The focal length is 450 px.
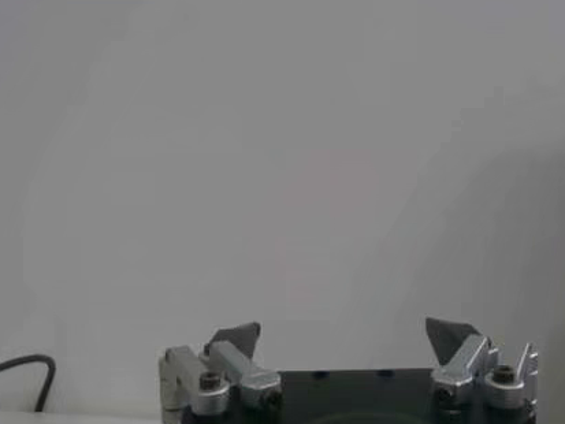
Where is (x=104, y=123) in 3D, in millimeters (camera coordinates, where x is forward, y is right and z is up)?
(518, -192, 95)

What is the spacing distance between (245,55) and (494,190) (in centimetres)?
33.8

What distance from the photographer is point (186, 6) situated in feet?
1.744

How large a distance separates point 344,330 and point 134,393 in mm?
239

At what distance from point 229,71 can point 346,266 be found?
25.9cm

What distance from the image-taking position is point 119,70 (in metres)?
0.523

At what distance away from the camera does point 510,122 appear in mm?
540

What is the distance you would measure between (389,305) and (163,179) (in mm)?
293

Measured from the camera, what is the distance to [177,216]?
51.4 centimetres

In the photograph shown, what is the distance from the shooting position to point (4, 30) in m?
0.522

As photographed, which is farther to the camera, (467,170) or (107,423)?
(467,170)

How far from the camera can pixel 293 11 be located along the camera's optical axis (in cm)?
53.7

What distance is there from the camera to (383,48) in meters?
0.539

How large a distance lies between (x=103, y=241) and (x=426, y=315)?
1.227 feet

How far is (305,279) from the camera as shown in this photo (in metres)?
0.514

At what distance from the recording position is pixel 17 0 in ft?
1.722

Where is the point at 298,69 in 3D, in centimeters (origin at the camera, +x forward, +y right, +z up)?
(53.1, 2.0, 16.5)

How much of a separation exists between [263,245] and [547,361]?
0.380 meters

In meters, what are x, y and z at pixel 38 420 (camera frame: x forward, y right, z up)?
(0.479, -0.248, -0.214)
